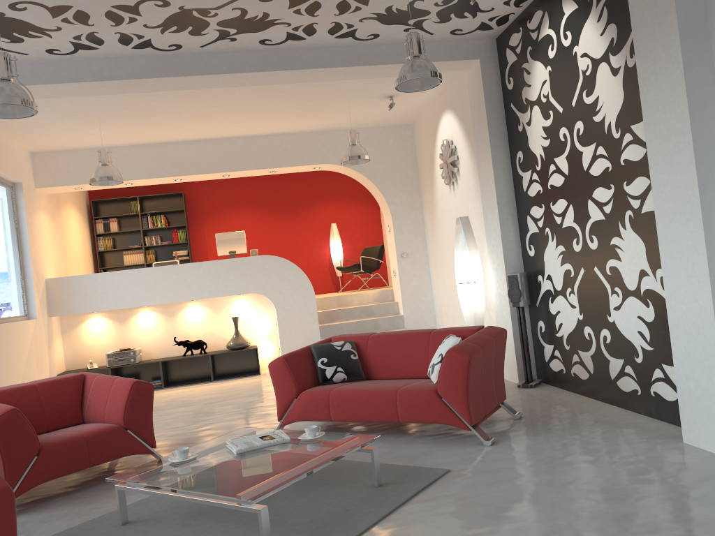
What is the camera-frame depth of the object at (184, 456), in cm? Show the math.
Opposite edges: (170, 462), (196, 454)
True span parallel to the image plane ~ 16.3 cm
Span in pixels = sqrt((196 - 170)**2 + (462 - 454)**2) = 27 px
Focal length ~ 620 px
Distance = focal length * true span / span in pixels = 620 * 16.3 / 27 = 374.3 cm
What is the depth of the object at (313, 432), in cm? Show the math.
Opposite edges: (298, 438), (325, 432)
True span parallel to the image plane ~ 17.3 cm
Span in pixels = sqrt((325 - 298)**2 + (438 - 432)**2) = 28 px
Distance = focal length * true span / span in pixels = 620 * 17.3 / 28 = 383.1 cm
